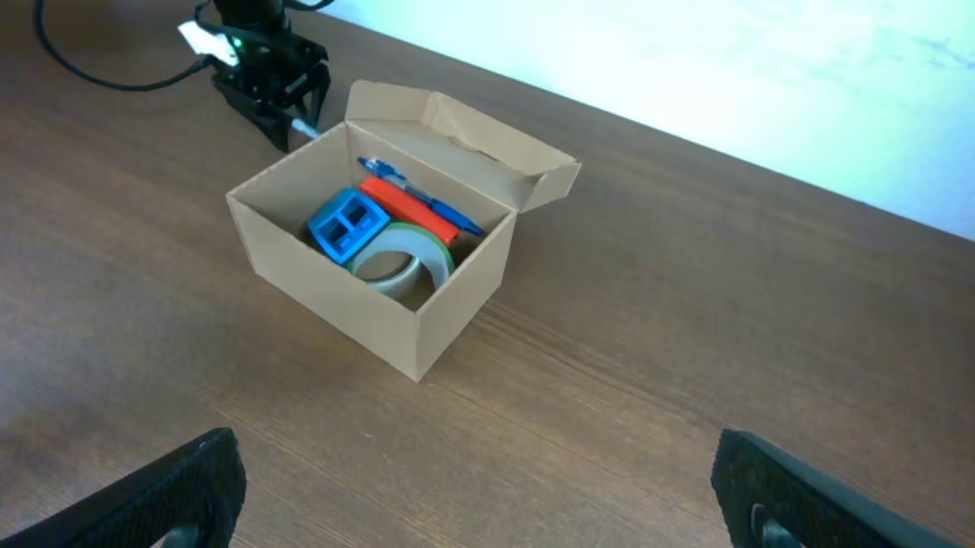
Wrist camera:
<question>Does the blue block at (351, 219) have to shift right to be in line with the gripper, which stays put? Reply YES or NO.</question>
<answer>YES.</answer>
<question>Is the white tape roll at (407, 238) more than 70 cm from the gripper's fingertips in a straight line? Reply YES or NO.</question>
<answer>NO.</answer>
<question>Is 20 cm forward too far, in the sense that the gripper's fingertips would go past the blue block at (351, 219)? Reply YES or NO.</question>
<answer>NO.</answer>
